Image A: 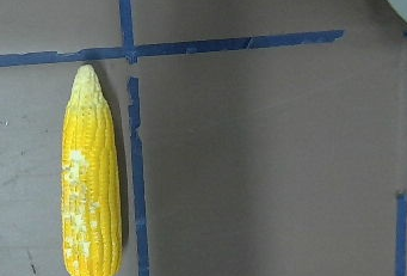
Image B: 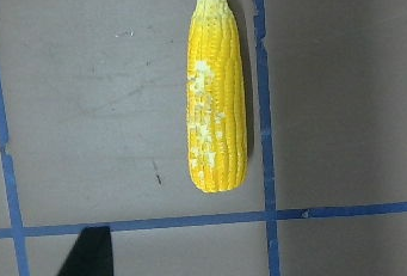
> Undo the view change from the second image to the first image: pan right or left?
Left.
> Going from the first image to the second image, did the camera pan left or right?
Left.
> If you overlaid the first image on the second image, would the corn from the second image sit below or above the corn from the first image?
Above.
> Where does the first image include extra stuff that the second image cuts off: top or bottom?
Top.
